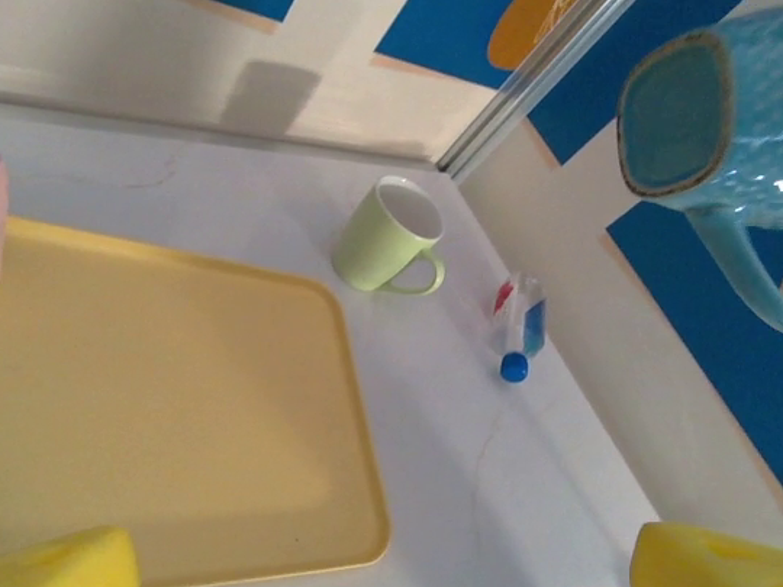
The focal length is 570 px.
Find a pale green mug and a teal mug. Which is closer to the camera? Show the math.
Pale green mug: at (395, 226), depth ≈ 53.0 cm
Teal mug: at (727, 123), depth ≈ 16.7 cm
Compare the depths: 16.7 < 53.0
Answer: teal mug
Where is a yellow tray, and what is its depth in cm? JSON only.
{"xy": [163, 393], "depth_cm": 41.6}
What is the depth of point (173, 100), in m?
0.576
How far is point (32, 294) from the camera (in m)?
0.399
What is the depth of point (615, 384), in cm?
77.9
